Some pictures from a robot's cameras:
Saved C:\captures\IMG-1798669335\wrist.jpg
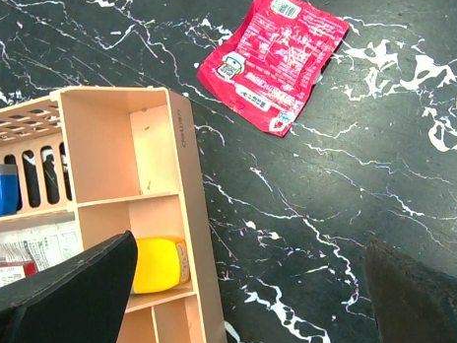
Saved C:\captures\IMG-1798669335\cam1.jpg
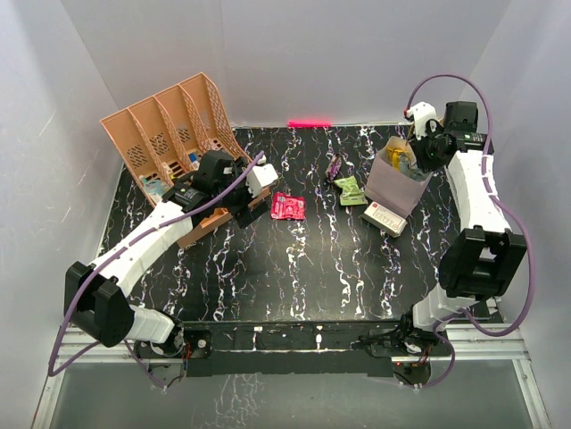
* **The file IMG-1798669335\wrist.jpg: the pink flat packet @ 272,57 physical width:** 7.6 centimetres
